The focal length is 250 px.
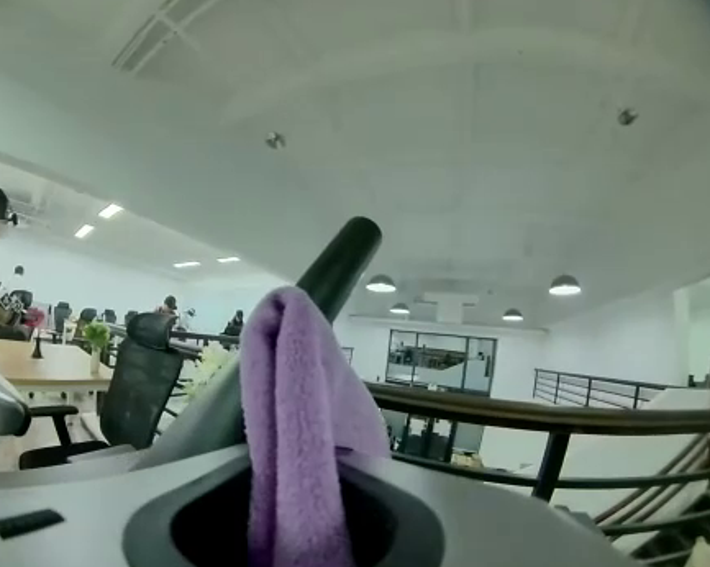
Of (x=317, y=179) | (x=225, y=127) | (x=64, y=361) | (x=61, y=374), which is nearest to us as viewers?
(x=61, y=374)

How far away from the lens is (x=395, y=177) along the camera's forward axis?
11.084 ft

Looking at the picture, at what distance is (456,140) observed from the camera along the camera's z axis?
111.28 inches

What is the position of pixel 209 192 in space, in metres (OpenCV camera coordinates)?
(-1.649, -1.139, 2.548)

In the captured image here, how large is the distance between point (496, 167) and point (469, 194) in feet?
1.788

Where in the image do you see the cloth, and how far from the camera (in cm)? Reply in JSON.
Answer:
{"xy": [295, 433], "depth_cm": 7.3}

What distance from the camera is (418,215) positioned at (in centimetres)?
403.9

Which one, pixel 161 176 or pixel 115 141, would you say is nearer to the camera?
pixel 115 141

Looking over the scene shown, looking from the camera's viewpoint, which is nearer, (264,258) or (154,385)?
(154,385)

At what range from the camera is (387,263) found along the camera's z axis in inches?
208.11

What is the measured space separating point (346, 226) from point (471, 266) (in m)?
5.453

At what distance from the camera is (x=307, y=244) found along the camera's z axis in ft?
14.142

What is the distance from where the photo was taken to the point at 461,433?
20.133 feet

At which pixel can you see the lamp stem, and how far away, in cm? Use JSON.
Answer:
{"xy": [336, 261], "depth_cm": 22.0}

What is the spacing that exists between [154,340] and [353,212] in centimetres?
350.6

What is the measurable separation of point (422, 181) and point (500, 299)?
4.051 m

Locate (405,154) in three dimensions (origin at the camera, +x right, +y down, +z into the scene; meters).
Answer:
(0.673, -1.588, 3.051)

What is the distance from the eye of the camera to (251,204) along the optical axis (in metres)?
3.097

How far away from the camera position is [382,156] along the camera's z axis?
10.059 ft
